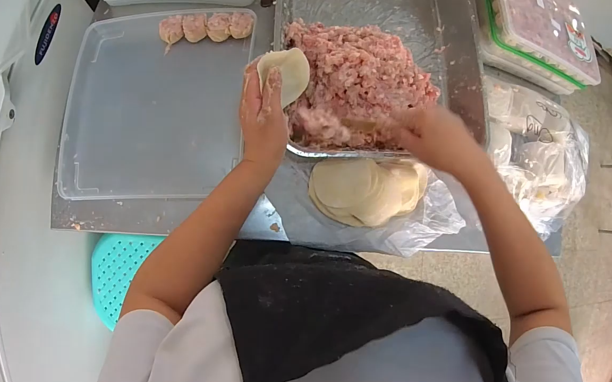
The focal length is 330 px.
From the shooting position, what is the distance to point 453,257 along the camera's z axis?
1.38m

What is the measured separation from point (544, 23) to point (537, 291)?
51.6cm

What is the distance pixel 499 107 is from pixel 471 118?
5.3 cm

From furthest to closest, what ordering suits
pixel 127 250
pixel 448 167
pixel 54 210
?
1. pixel 127 250
2. pixel 54 210
3. pixel 448 167

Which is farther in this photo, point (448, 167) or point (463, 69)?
point (463, 69)

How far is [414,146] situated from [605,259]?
7.447ft

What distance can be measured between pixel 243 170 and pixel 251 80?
103 millimetres

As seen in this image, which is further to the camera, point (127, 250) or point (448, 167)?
point (127, 250)

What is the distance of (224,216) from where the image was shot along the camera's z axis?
34.9cm

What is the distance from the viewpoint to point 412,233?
19.42 inches

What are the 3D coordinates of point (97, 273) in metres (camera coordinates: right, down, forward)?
(-0.503, 0.171, 0.649)

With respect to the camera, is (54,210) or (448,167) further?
(54,210)

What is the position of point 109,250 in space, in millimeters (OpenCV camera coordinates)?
(-464, 118, 658)

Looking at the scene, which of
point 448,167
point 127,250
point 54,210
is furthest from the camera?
point 127,250

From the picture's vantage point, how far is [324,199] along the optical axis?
461mm

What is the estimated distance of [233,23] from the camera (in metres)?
0.45

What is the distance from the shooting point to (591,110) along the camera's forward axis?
1.58 metres

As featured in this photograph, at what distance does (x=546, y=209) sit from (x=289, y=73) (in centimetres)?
52.0

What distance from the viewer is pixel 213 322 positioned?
0.706ft

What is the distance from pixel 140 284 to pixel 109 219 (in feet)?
0.64

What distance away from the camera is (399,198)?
49.2 centimetres

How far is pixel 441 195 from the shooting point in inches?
20.05

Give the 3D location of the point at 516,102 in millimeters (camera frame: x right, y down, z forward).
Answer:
(358, -172, 474)
